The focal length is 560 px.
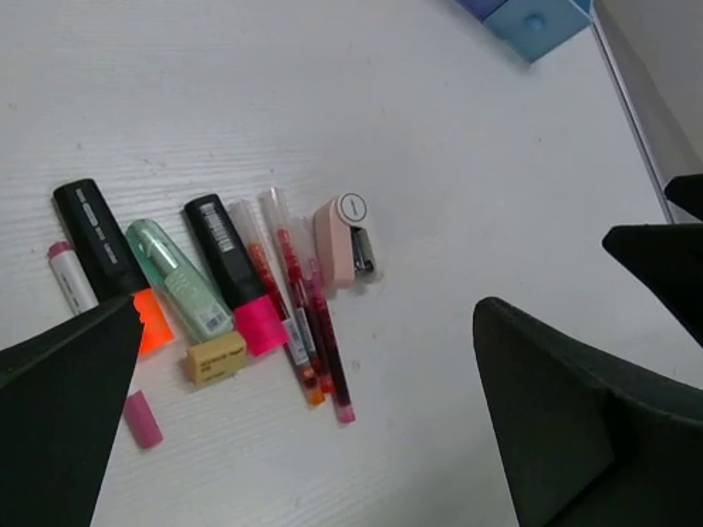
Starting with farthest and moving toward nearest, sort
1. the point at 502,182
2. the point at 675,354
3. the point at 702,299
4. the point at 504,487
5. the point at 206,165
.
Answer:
the point at 675,354 > the point at 502,182 > the point at 504,487 > the point at 206,165 > the point at 702,299

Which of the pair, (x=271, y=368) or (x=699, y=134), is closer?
(x=271, y=368)

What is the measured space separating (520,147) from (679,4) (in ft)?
1.092

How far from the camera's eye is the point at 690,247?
0.768 ft

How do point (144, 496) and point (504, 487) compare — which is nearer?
point (144, 496)

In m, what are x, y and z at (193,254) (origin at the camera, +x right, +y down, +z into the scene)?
(-0.098, -0.005, 0.341)

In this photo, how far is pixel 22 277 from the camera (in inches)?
11.28

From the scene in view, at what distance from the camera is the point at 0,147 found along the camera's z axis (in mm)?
296

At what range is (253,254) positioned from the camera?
35.5cm

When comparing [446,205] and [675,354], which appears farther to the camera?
[675,354]

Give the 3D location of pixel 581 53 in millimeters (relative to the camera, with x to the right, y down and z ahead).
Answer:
(269, -246, 652)

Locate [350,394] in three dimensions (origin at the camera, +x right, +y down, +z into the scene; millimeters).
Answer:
(-1, 87, 376)

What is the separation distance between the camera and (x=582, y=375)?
0.091 m

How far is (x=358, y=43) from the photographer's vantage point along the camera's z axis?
18.20 inches

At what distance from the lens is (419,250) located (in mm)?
441

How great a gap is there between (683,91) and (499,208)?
1.223 feet

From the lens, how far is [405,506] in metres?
0.378

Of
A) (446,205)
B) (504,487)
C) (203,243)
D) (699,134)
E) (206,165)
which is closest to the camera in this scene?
(203,243)

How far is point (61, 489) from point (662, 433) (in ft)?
0.337

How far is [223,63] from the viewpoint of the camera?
1.268ft

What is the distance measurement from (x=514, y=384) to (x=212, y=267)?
0.250 meters

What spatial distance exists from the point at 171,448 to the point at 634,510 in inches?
10.94

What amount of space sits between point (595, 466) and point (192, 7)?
0.396 metres
